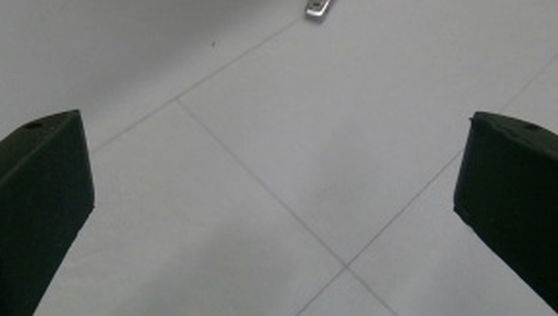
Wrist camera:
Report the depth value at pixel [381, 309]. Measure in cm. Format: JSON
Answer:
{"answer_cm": 13.2}
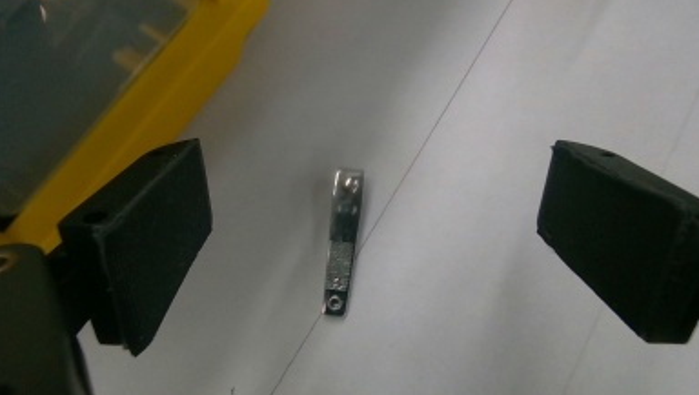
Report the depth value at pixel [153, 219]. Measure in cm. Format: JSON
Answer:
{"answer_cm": 7.6}
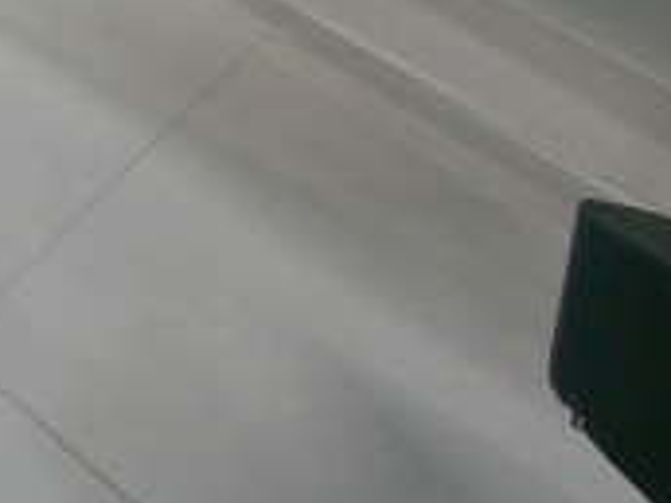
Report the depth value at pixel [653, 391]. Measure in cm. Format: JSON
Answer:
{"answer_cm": 9.1}
